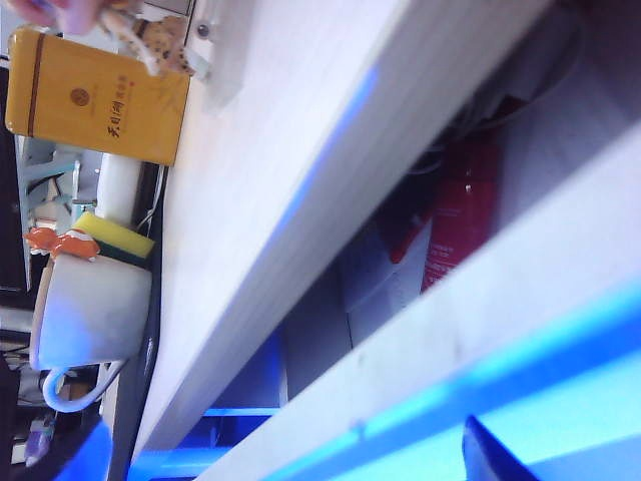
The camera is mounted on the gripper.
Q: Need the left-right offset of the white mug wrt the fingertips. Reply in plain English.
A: The horizontal offset in the image from the tool tip to the white mug is 18.1 cm to the left.
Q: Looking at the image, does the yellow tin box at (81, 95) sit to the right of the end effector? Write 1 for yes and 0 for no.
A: 0
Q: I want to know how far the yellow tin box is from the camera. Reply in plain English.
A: From where the picture was taken, the yellow tin box is about 37.9 cm away.
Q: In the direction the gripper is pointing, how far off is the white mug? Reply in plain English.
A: In the gripper's forward direction, the gap from the tips to the white mug measures 21.6 cm.
